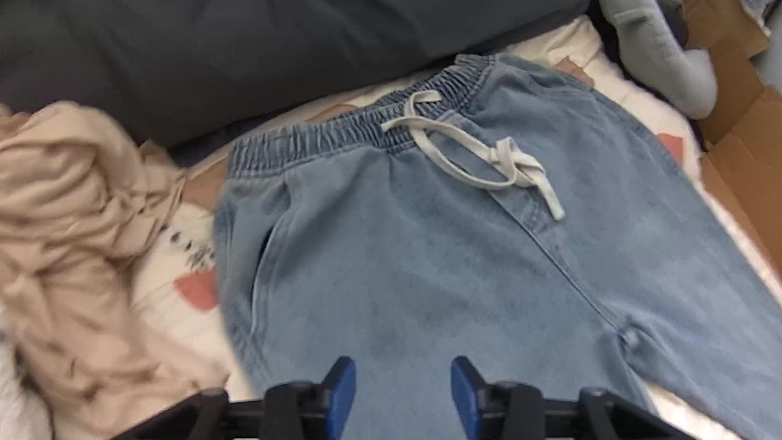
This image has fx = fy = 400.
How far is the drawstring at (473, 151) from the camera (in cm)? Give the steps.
Real size: about 16.6 cm
Endpoints: (404, 108), (562, 208)
Size in pixels = sqrt((562 - 404)^2 + (208 - 108)^2) = 187 px
Depth = focal length * real size / size in pixels = 400 * 16.6 / 187 = 35.5 cm
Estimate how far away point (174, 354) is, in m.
0.229
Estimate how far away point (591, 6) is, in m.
0.446
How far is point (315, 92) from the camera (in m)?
0.360
